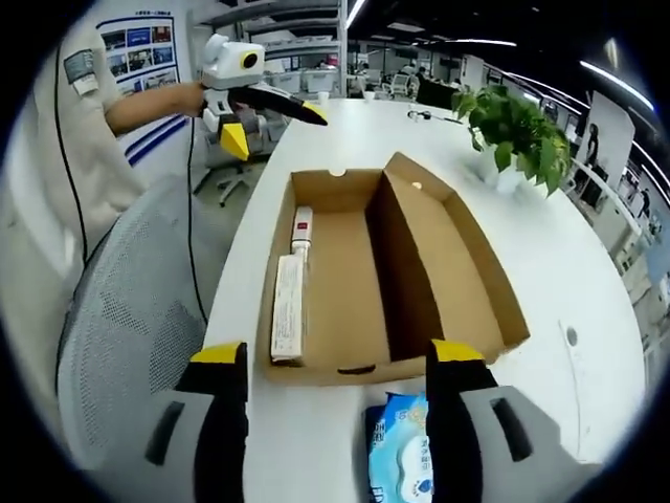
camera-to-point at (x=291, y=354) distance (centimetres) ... 17.4
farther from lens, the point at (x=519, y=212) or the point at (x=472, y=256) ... point at (x=519, y=212)
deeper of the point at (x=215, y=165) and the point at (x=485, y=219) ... point at (x=215, y=165)
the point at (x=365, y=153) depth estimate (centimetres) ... 59.1
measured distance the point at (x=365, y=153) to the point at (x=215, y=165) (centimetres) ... 154.3
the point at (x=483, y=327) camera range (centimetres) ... 20.0
